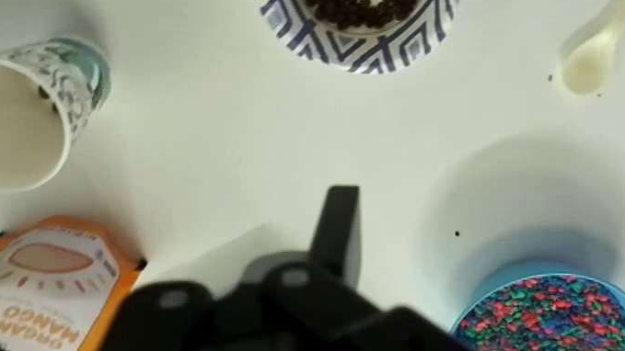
Input: How far is point <557, 14> from me, looking through this camera? A rough figure will do.
Output: 48 cm
Input: Work out how far point <339, 266> is from the camera's viewpoint. A rough figure will do.
Output: 13 cm
Input: Report the depth value at point <396, 241>. A rough figure will do.
Output: 58 cm
Input: What is the depth value of point <312, 133>? A rough figure will do.
Output: 55 cm
Input: What is the depth value of point <541, 227>? A rough figure will do.
Output: 56 cm
Input: What depth would a depth sensor at the camera report for point <230, 28>? A rough figure will do.
Output: 52 cm
Input: What distance is point <180, 64> from the camera at? A rough figure will do.
Output: 54 cm
